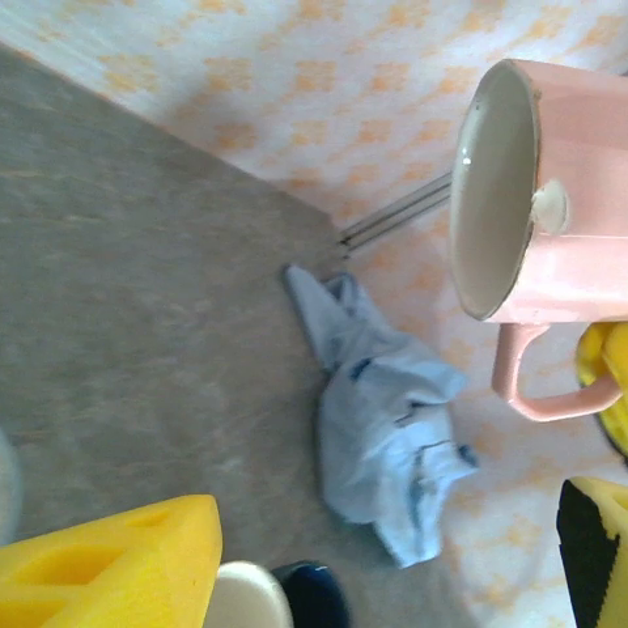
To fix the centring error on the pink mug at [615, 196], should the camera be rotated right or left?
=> right
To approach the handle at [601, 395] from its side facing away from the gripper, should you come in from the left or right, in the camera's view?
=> right
